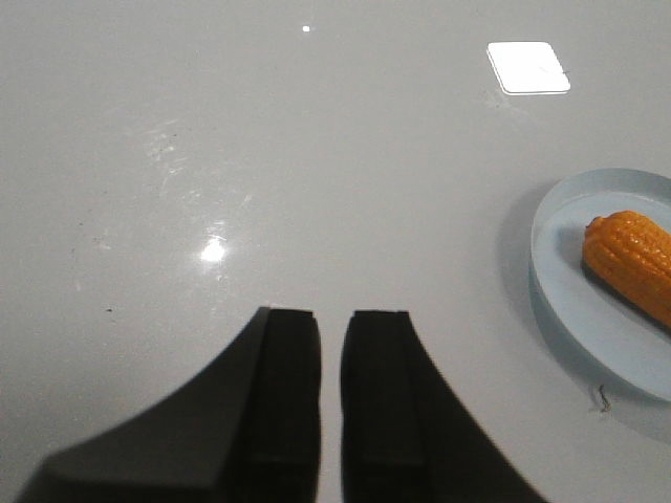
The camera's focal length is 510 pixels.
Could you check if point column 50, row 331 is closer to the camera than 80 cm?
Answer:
yes
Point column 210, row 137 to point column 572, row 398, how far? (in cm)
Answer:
approximately 31.8 cm
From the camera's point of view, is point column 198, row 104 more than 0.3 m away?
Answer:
yes
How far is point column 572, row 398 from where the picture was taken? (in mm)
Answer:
approximately 322 mm
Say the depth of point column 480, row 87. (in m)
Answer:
approximately 0.475 m
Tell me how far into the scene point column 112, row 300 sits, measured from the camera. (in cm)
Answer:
approximately 32.8 cm
